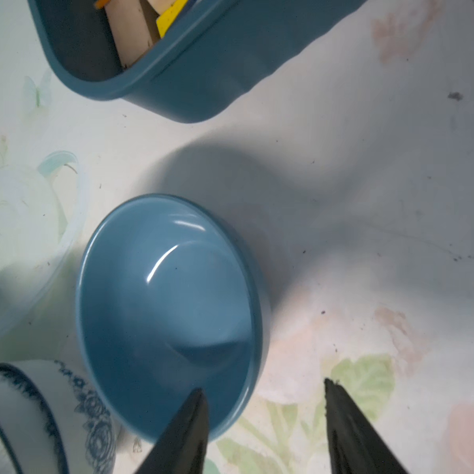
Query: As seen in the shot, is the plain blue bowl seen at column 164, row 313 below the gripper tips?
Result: no
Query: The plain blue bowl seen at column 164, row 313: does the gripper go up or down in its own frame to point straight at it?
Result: down
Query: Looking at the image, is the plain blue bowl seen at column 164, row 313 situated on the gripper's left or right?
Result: left
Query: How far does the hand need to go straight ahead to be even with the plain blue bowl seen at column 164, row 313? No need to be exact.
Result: 8 cm
